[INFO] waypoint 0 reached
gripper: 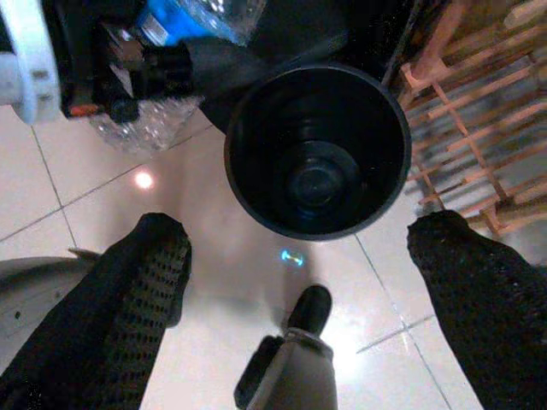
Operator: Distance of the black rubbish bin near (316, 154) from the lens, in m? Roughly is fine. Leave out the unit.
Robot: 0.65
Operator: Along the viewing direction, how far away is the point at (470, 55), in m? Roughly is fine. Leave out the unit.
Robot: 0.42
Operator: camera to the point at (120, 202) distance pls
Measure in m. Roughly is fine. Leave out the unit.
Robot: 0.72
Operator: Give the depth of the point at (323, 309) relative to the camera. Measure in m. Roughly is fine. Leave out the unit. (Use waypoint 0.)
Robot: 0.61
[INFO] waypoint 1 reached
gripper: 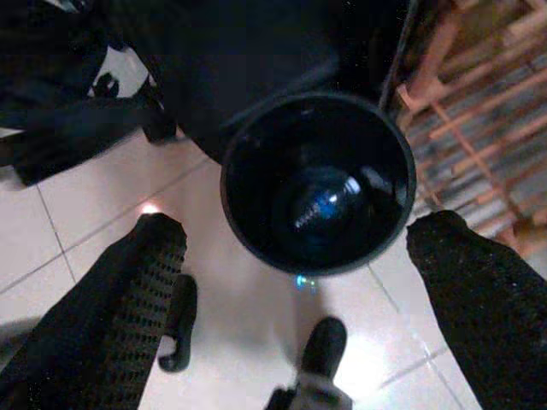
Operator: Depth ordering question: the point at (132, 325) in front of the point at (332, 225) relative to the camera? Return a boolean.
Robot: True
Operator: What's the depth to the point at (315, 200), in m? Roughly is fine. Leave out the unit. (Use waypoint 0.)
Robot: 0.65
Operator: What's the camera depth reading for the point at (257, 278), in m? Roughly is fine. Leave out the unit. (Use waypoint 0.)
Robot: 0.66
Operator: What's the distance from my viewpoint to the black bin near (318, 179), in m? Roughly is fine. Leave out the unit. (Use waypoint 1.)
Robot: 0.63
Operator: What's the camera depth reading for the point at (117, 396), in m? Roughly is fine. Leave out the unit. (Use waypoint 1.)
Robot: 0.06
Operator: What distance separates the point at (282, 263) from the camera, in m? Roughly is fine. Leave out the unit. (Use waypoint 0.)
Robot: 0.66
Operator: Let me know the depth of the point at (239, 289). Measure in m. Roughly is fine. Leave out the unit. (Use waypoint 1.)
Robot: 0.65
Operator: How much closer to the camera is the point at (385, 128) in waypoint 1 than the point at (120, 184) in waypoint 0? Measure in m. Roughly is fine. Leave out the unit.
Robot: 0.30
